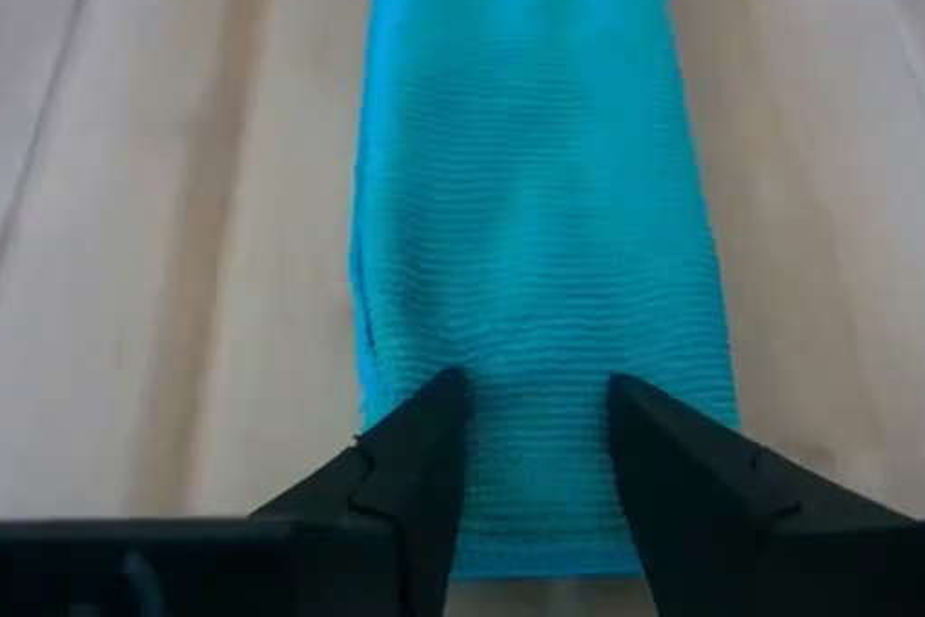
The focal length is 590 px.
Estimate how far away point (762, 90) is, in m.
0.15
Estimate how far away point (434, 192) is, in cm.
11.7
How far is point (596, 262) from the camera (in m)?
0.11
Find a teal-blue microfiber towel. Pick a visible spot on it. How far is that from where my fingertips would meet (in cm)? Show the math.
Where the fingertips would meet: pixel (538, 398), depth ≈ 11.0 cm
Teal-blue microfiber towel: pixel (534, 261), depth ≈ 11.3 cm
Ahead = object depth - fingertip depth = 11.3 - 11.0 = 0.3 cm
Right of the fingertips ≈ 0.0 cm
Down from the fingertips ≈ -2.6 cm
Total distance = √(ahead² + right² + down²) = √(0.3² + 0.0² + (-2.6)²) = 2.6 cm
